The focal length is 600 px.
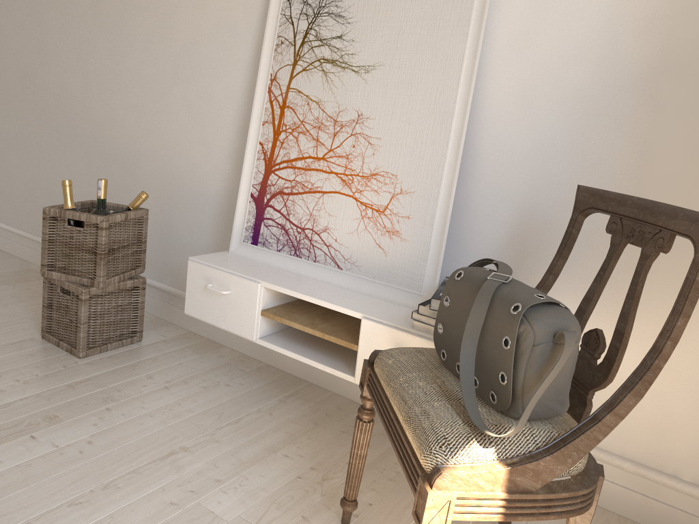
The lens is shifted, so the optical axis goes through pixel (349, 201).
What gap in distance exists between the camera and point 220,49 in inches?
96.1

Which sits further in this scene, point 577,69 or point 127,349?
point 127,349

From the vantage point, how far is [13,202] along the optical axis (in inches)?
136

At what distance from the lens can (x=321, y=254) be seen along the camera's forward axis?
2017 mm

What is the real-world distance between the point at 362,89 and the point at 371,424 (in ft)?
3.41

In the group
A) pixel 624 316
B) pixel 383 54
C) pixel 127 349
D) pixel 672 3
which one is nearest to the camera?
pixel 624 316

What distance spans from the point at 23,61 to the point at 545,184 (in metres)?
2.93

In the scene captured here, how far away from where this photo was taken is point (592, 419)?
3.41 feet

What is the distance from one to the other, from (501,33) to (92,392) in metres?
1.74

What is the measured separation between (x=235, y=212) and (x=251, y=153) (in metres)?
0.23

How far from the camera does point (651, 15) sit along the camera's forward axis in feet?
5.08

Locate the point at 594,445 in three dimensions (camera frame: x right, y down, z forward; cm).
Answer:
(42, 42, 103)

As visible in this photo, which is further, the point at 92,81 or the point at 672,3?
the point at 92,81

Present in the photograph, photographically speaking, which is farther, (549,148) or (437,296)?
(549,148)

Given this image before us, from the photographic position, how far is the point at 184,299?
263 centimetres

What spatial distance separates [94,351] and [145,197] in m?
0.61

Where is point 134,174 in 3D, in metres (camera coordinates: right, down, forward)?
(-1.00, -0.13, 2.81)

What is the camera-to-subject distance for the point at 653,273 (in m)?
1.58

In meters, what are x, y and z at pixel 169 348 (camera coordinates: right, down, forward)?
(-0.72, 0.59, 2.41)

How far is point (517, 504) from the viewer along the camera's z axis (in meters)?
1.00

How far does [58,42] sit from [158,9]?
81 cm

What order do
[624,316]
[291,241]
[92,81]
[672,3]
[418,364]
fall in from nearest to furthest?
[624,316] → [418,364] → [672,3] → [291,241] → [92,81]

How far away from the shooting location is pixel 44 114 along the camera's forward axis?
127 inches
